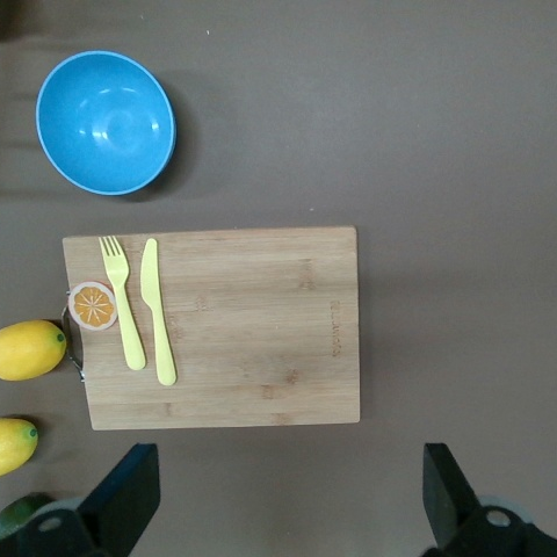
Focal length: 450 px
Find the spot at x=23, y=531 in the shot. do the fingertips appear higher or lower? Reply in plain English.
The fingertips are higher in the shot.

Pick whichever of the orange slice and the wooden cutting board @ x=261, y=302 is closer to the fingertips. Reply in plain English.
The jaws are nearer to one of the orange slice and the wooden cutting board, namely the wooden cutting board.

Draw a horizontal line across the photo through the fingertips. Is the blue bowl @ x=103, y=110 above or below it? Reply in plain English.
The blue bowl @ x=103, y=110 appears above the fingertips in the photo.

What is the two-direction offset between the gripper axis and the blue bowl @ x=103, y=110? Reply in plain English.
Aligning the claw with the blue bowl @ x=103, y=110 in the tool frame takes 0.217 m to the left and 0.216 m up.

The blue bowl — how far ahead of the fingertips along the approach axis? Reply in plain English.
Counting only the direction the gripper points, the blue bowl is ahead of the jaw tips by 0.323 m.

